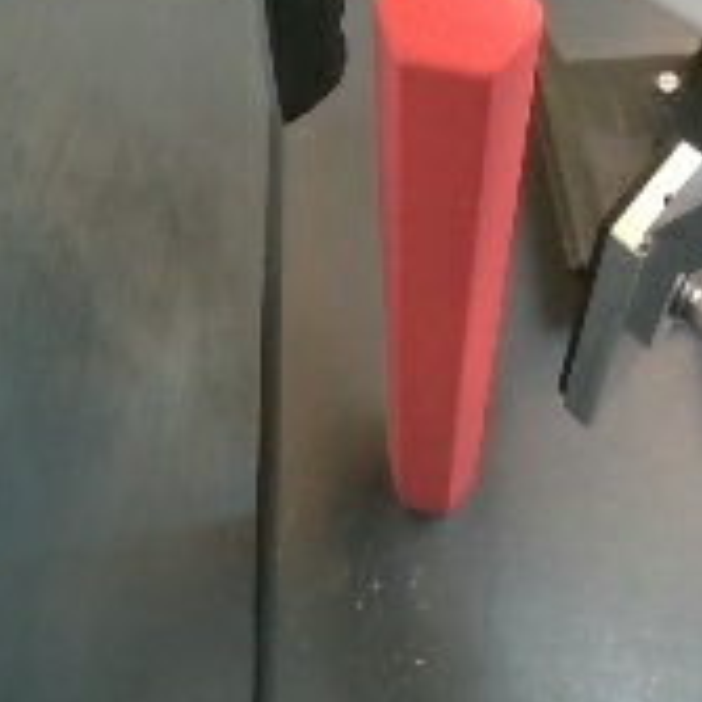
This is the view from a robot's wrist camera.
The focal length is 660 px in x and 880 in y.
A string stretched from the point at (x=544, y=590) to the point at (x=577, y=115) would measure 17.5cm.
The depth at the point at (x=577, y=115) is 30.7cm.
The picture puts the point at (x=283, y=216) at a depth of 30.3cm.
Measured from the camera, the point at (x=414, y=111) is 12.1cm away.
